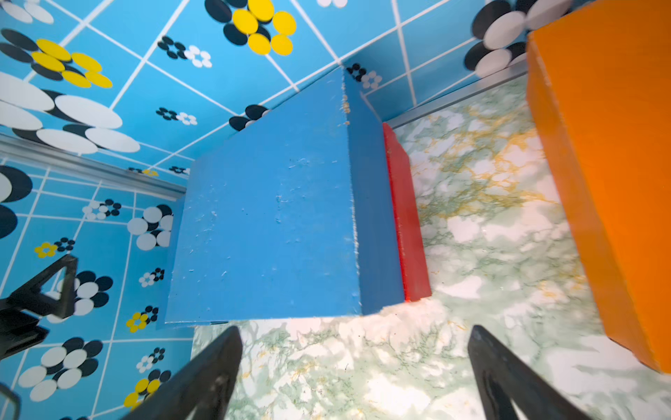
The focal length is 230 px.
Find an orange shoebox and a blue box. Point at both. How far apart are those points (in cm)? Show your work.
Orange shoebox: at (597, 56), depth ≈ 24.3 cm
Blue box: at (287, 245), depth ≈ 24.2 cm
Gap in the image plane ≈ 37.1 cm
Depth gap = 24.3 − 24.2 = 0.1 cm
Total distance = √(gap in the image plane² + depth gap²) = √(37.1² + 0.1²) = 37.1 cm
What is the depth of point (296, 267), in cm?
23.0
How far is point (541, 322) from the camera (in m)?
0.306
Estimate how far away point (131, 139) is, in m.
0.557
